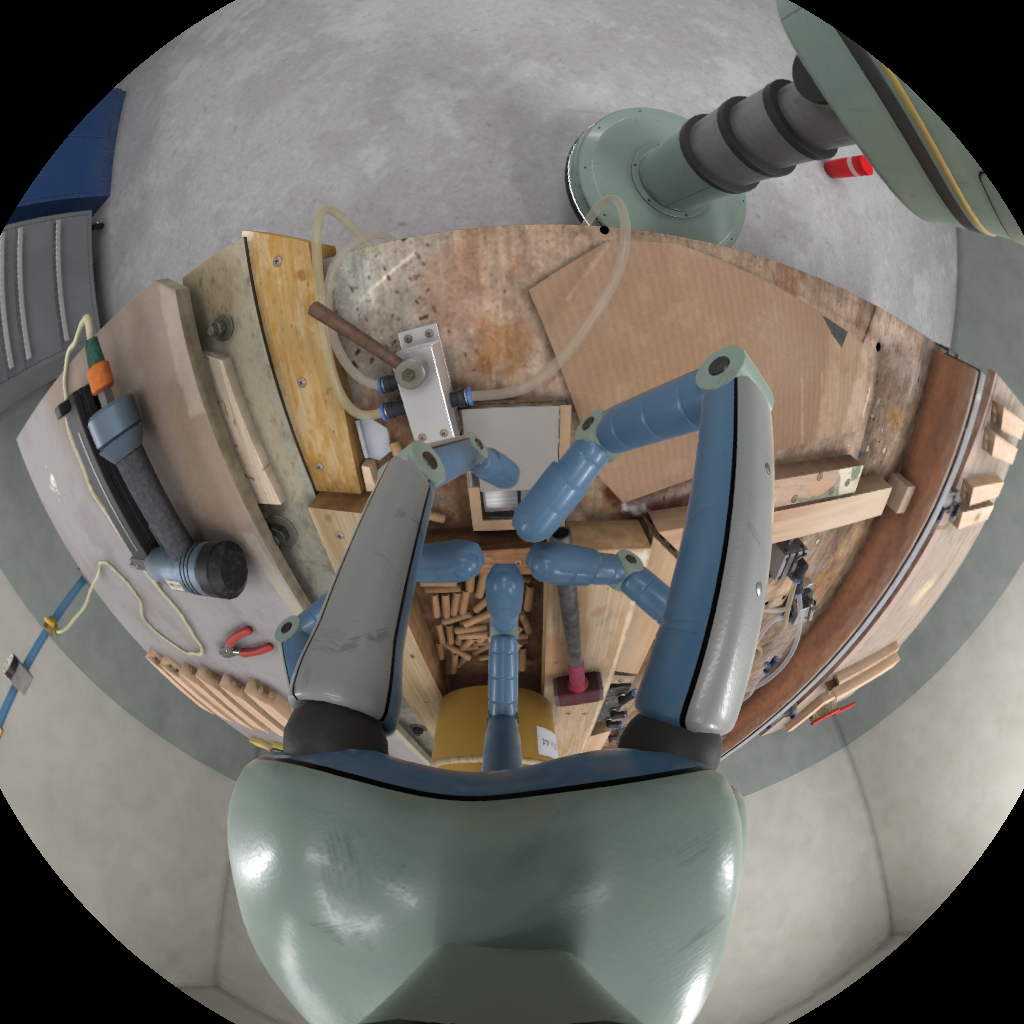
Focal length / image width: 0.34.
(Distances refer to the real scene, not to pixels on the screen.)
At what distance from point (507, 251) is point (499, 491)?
210 mm

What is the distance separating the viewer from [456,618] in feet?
1.425

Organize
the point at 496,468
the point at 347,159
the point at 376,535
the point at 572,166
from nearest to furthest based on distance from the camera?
the point at 376,535 < the point at 496,468 < the point at 572,166 < the point at 347,159

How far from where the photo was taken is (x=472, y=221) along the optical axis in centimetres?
73.6

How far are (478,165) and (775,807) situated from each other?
3.647 m

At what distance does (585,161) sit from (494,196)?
334mm

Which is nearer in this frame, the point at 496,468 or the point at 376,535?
the point at 376,535

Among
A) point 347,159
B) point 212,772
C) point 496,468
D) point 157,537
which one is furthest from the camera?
point 212,772

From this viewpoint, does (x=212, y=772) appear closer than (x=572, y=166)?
No

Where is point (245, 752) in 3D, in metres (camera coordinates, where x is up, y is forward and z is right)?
(-1.878, 1.710, -2.081)

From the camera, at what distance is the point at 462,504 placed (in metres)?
0.344

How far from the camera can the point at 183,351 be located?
18.0 cm

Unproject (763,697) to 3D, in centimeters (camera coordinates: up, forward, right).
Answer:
(-48.0, 65.4, 65.1)

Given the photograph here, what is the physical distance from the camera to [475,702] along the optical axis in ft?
1.450

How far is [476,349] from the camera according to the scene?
259 mm

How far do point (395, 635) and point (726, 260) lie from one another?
341 millimetres

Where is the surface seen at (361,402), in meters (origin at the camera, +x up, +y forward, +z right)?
(0.097, 0.281, -0.133)

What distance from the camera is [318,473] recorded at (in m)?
0.298

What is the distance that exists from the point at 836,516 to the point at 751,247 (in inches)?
39.83

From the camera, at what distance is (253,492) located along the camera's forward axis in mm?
289

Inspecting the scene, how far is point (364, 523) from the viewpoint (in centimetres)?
6.4

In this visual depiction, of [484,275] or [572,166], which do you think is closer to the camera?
[484,275]

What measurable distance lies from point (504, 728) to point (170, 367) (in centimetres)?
37.4
